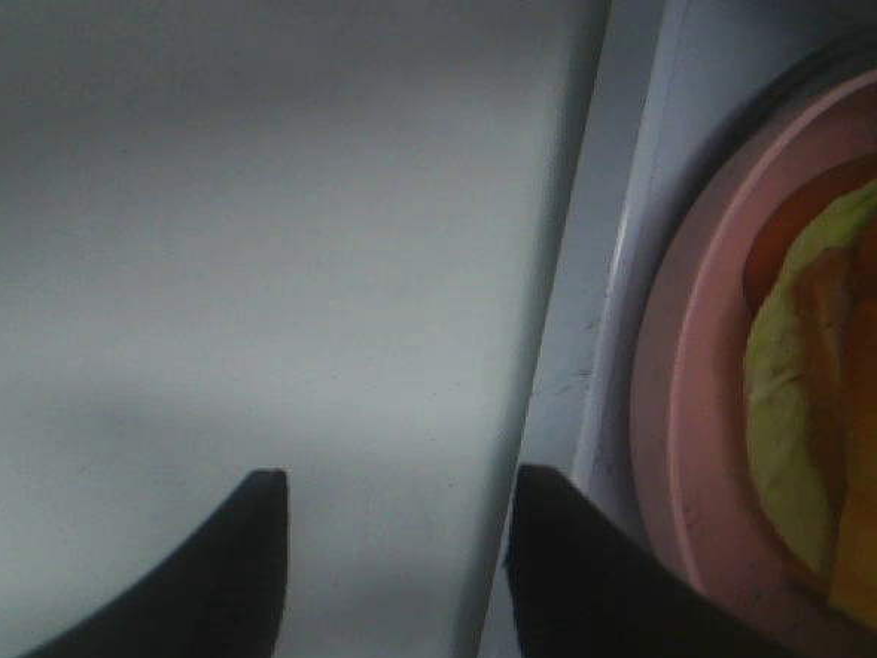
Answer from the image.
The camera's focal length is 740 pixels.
the sandwich at (795, 432) depth along approach from fingertips = 103 mm
the sandwich at (795, 432) lateral displacement from the jaws = right: 125 mm
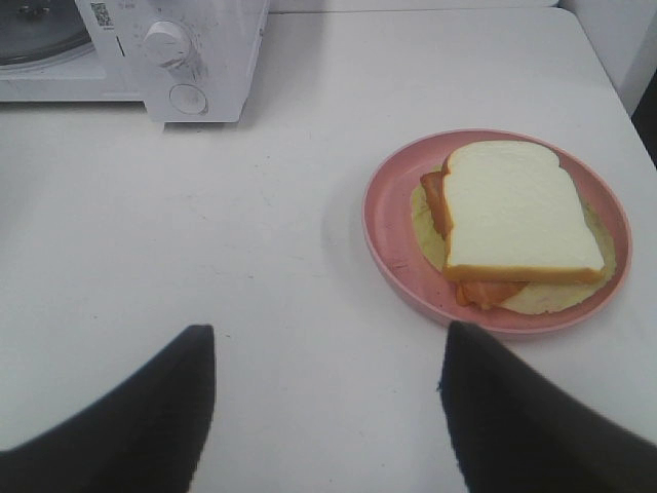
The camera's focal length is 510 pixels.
the sandwich at (518, 211) depth along approach from fingertips = 260 mm
the sandwich at (518, 211) lateral displacement from the jaws = right: 148 mm
